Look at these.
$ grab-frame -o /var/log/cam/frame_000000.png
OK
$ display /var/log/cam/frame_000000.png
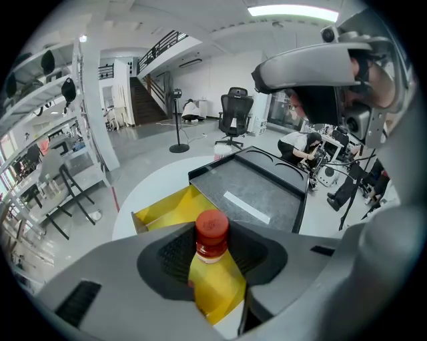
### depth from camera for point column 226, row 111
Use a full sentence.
The range from the camera to point column 226, row 111 is 161.2 centimetres.

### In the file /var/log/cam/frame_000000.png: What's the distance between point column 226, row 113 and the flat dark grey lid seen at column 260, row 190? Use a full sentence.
Going straight from point column 226, row 113 to the flat dark grey lid seen at column 260, row 190 covers 178.6 centimetres.

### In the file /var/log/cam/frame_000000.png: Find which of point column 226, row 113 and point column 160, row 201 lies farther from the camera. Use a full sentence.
Comparing how far point column 226, row 113 and point column 160, row 201 are from the camera, the farther is point column 226, row 113.

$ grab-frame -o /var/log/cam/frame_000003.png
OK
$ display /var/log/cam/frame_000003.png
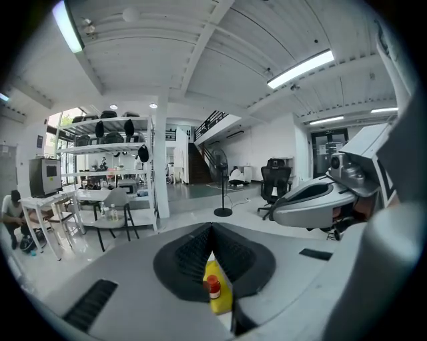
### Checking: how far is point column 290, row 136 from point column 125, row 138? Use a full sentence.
The distance from point column 290, row 136 to point column 125, row 138 is 452.4 centimetres.

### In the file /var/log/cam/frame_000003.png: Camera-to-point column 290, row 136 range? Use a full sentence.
The range from the camera to point column 290, row 136 is 286.6 centimetres.

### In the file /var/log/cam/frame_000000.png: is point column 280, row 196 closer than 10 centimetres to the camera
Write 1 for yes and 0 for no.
0

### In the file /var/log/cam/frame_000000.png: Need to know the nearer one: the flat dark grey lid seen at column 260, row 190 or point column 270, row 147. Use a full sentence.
Comparing how far the flat dark grey lid seen at column 260, row 190 and point column 270, row 147 are from the camera, the nearer is the flat dark grey lid seen at column 260, row 190.

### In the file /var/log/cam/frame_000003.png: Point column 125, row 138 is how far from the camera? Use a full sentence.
The estimated depth of point column 125, row 138 from the camera is 139.5 centimetres.

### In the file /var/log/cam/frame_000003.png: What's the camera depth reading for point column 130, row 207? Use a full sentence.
Measured from the camera, point column 130, row 207 is 181.8 centimetres away.

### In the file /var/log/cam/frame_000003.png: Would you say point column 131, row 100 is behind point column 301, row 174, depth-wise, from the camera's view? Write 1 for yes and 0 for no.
0

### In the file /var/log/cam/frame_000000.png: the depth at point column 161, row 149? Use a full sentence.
Along the camera's viewing axis, point column 161, row 149 is 203.2 centimetres out.

